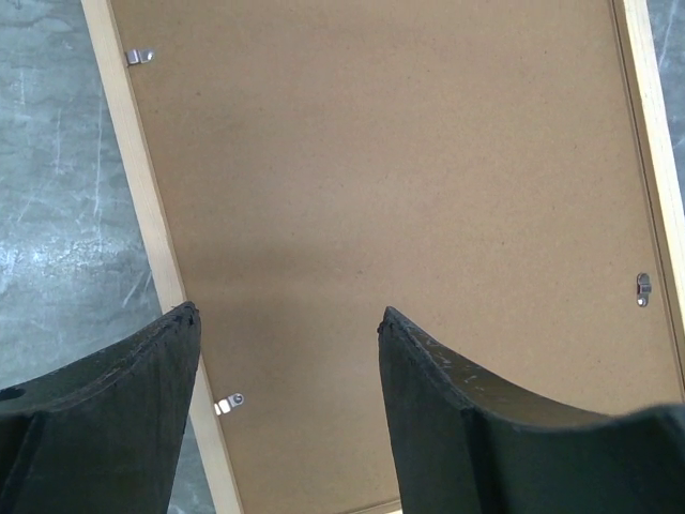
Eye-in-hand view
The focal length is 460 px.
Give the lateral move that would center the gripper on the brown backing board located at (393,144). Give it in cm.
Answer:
Right: 6.4 centimeters
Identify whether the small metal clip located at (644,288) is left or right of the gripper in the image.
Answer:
Right
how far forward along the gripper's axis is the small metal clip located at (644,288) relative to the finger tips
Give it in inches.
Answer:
About 5.7 inches
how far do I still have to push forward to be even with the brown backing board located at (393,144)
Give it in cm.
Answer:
About 18.9 centimeters
